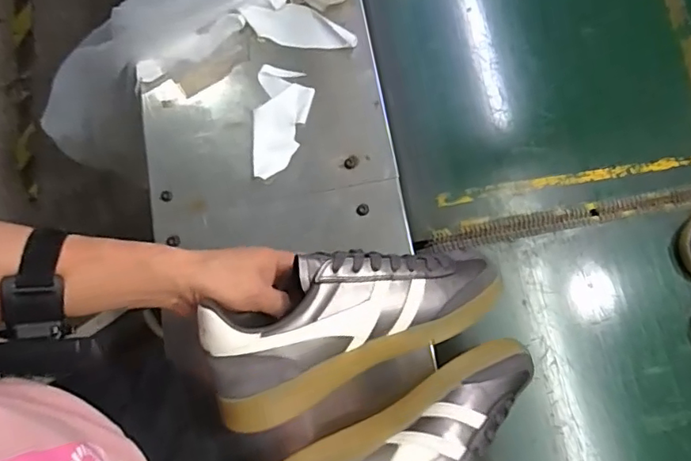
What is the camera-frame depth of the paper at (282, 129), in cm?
59.9
